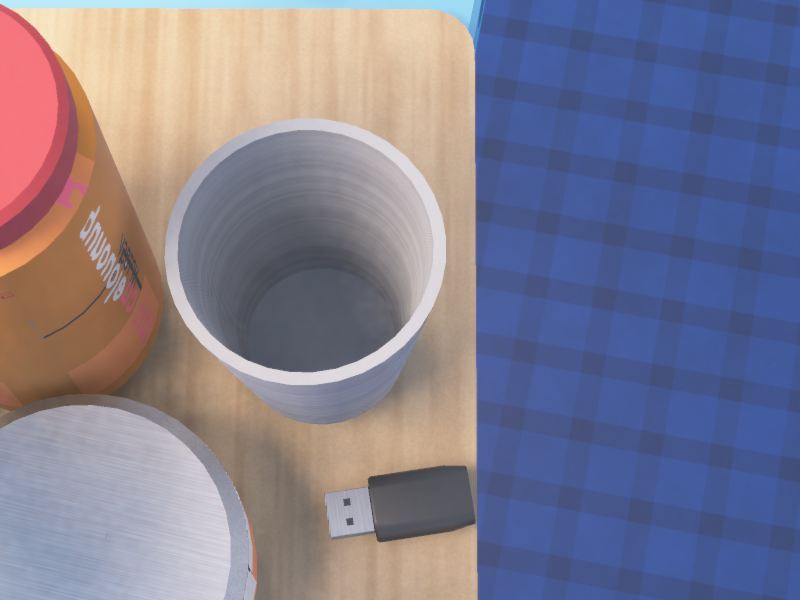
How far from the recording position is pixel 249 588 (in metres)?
0.473

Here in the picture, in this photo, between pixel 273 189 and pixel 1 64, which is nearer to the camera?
pixel 1 64

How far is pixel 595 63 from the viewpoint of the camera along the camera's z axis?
125.2cm

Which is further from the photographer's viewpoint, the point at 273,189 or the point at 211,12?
the point at 211,12

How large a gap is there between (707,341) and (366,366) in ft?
2.597

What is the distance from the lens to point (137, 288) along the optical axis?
47.1 centimetres

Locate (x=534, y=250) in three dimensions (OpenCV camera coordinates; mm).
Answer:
(87, -32, 1213)

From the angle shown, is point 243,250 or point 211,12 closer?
point 243,250

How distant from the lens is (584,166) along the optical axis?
1230 millimetres

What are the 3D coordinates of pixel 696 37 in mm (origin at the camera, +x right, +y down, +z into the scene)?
(199, -177, 1257)

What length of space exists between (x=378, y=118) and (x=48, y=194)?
164 millimetres

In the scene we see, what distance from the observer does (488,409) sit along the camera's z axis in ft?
3.877

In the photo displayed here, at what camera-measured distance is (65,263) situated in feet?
1.352

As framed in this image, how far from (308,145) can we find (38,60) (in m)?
0.085

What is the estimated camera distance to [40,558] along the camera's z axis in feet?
1.515

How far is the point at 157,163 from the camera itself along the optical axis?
0.530 metres

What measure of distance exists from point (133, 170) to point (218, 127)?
27 millimetres
